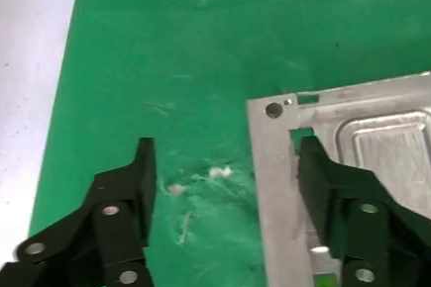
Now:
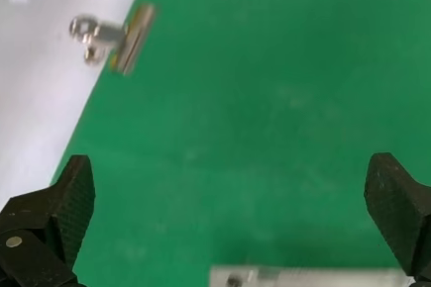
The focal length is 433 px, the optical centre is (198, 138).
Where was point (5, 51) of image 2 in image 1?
out of view
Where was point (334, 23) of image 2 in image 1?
out of view
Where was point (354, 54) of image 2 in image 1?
out of view
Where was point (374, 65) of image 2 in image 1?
out of view
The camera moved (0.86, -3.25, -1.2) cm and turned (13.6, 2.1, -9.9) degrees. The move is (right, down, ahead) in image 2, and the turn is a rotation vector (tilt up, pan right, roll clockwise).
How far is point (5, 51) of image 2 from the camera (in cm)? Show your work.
In image 1: out of view, so can't triangulate
Depth by eye ≈ 53.6 cm
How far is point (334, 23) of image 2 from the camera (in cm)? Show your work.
In image 1: out of view, so can't triangulate
Depth by eye ≈ 34.4 cm
